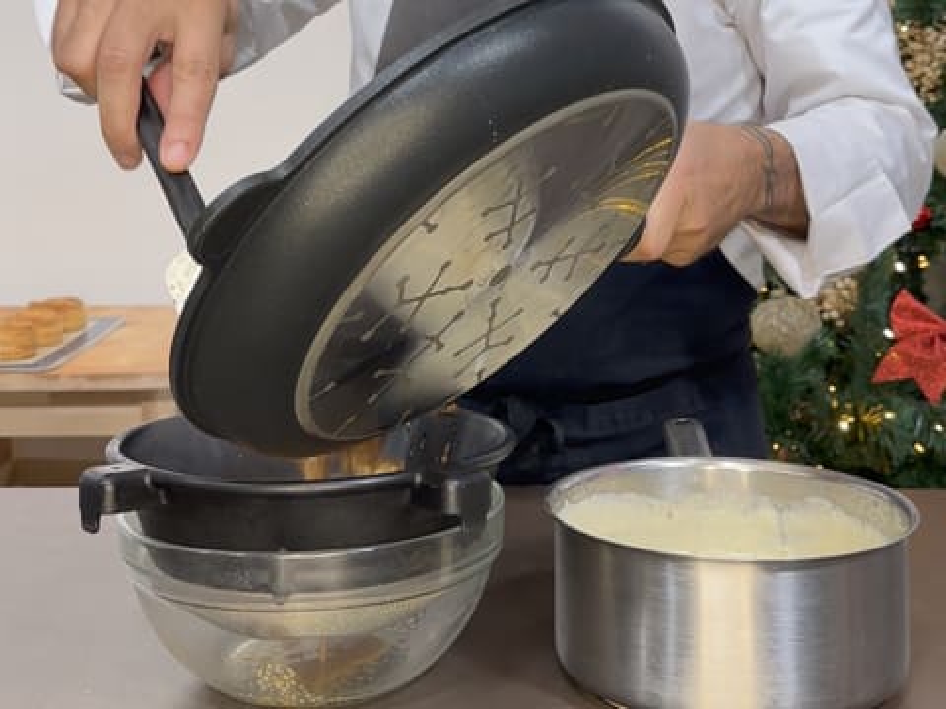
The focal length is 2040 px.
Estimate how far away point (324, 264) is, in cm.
81.6
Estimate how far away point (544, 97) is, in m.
0.816
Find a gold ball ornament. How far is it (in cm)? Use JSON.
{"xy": [785, 325], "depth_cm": 216.1}
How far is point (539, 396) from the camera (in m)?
1.313
